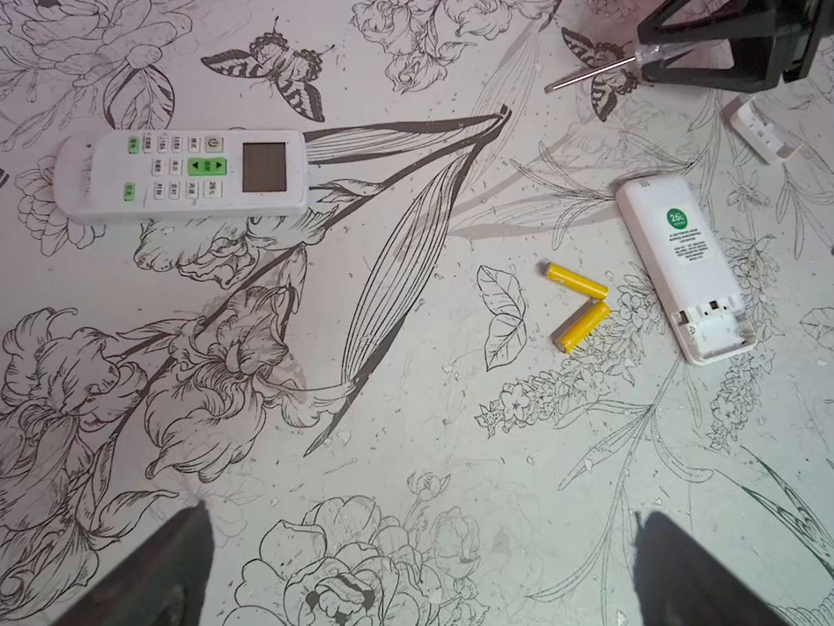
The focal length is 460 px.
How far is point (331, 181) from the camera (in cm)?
32.0
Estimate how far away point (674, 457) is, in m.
0.292
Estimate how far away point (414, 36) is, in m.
0.375
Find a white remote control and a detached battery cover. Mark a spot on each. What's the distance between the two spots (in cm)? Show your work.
White remote control: at (687, 268), depth: about 31.8 cm
Detached battery cover: at (761, 133), depth: about 39.5 cm
Gap across the image: about 15.3 cm
Depth gap = 39.5 - 31.8 = 7.7 cm
Total distance = sqrt(gap across the image^2 + depth gap^2) = sqrt(15.3^2 + 7.7^2) = 17.1 cm
